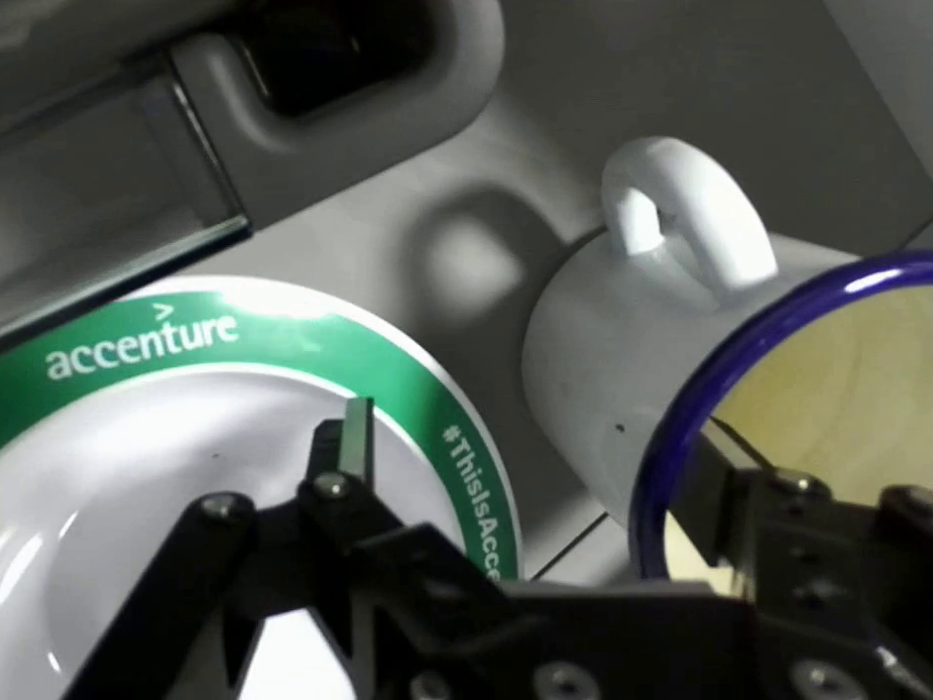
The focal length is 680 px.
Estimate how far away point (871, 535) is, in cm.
10.8
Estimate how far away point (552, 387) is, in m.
0.178
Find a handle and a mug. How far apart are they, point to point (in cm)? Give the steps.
Handle: pixel (663, 177), depth: about 12.7 cm
Mug: pixel (707, 319), depth: about 12.9 cm
Offset in the image plane: about 2.8 cm
Depth offset = 12.9 - 12.7 = 0.2 cm
Total distance = sqrt(offset in the image plane^2 + depth offset^2) = sqrt(2.8^2 + 0.2^2) = 2.8 cm
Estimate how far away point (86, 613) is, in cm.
18.3
